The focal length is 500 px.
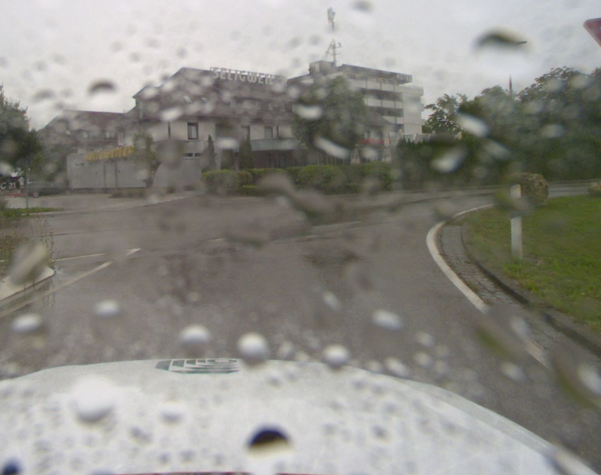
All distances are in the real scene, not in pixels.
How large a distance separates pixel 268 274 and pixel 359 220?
653cm

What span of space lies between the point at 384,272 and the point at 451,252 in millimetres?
2015

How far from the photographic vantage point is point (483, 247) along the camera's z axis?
873 centimetres

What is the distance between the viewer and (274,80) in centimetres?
5554

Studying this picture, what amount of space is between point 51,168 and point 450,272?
185ft

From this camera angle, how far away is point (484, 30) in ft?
20.7

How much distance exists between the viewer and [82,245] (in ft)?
33.0

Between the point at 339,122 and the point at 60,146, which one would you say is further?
the point at 60,146

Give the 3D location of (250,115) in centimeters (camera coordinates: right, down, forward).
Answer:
(-507, -1184, 4816)

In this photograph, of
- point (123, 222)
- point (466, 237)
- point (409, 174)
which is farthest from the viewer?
point (409, 174)

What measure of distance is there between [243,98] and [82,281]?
43.9 meters

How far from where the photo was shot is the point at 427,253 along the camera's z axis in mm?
8847

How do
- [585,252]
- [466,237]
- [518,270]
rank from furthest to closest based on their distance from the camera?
1. [466,237]
2. [585,252]
3. [518,270]

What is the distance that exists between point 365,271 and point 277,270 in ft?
3.98

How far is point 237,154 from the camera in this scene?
41.5 m

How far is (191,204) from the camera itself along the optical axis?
23.1 meters

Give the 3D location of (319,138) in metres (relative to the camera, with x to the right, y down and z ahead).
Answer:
(1.03, -6.45, 33.34)

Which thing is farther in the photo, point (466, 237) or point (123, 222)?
point (123, 222)

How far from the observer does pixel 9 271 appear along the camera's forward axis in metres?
6.52

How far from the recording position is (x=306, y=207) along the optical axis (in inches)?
696

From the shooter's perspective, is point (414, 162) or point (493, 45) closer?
point (493, 45)

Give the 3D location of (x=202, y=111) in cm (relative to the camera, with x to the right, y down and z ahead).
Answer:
(-909, -1137, 4399)

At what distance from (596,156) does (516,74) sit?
116ft
